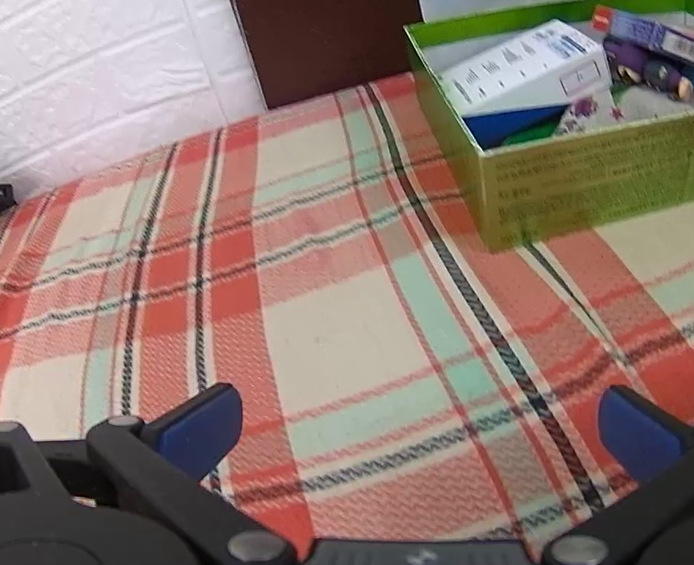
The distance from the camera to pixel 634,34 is 294 mm.
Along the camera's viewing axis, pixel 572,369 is 238 mm out.
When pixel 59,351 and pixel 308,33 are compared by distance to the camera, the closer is pixel 59,351.
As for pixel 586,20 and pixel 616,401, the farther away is pixel 586,20.
